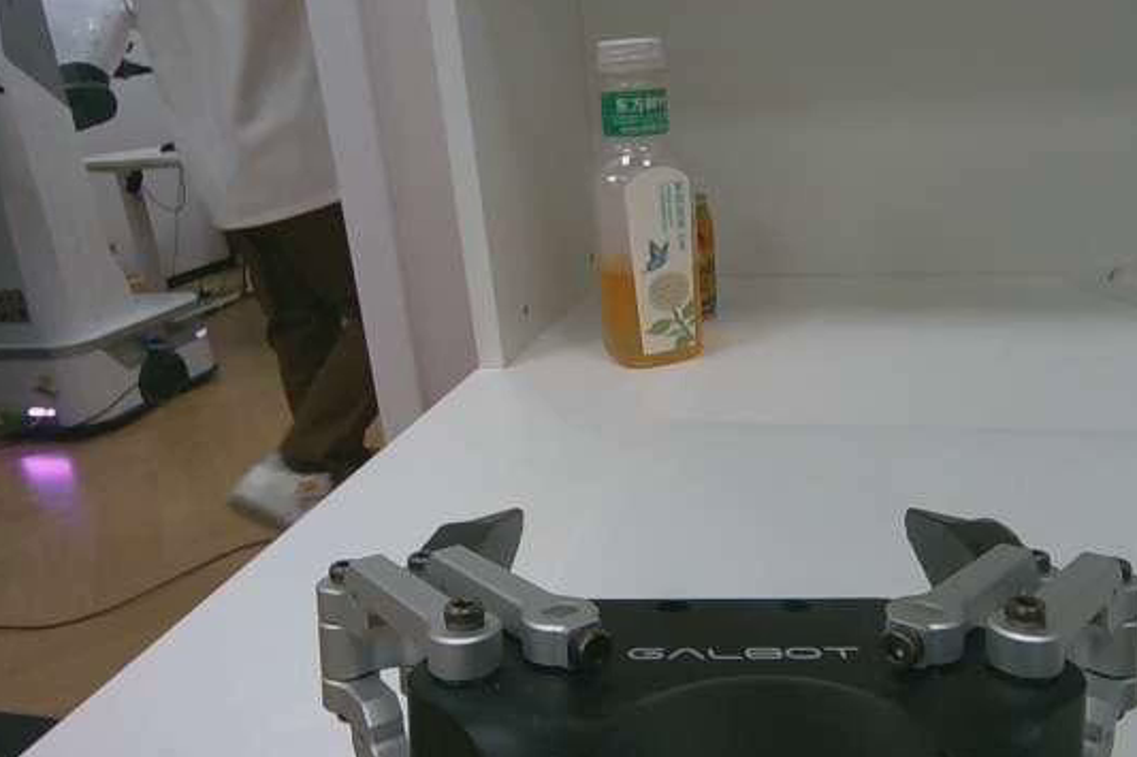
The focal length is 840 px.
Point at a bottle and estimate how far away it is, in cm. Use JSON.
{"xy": [649, 274], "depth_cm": 52.7}
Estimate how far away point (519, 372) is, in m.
0.556
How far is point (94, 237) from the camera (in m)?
2.457
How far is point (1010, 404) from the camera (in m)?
0.464
